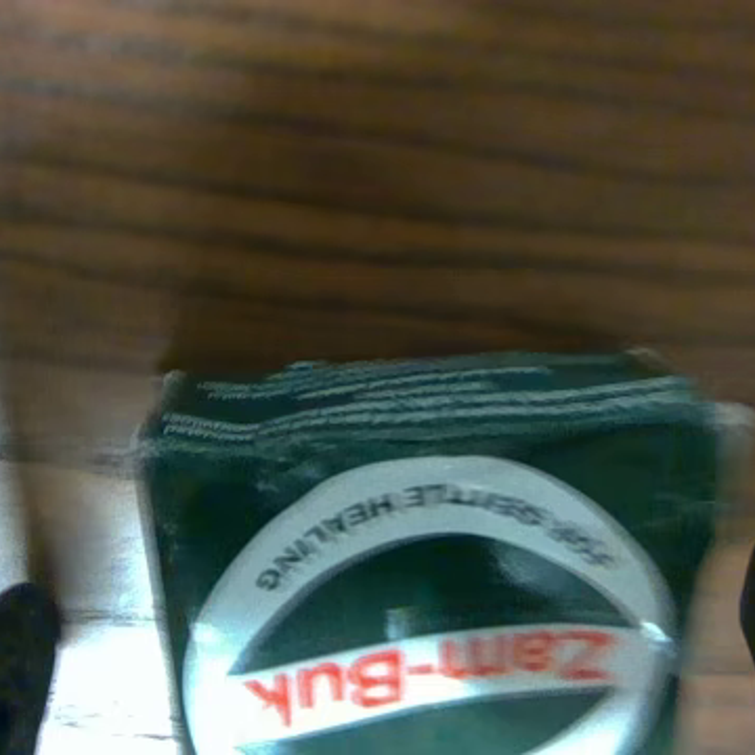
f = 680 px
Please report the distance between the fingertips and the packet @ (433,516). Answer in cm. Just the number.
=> 2.9
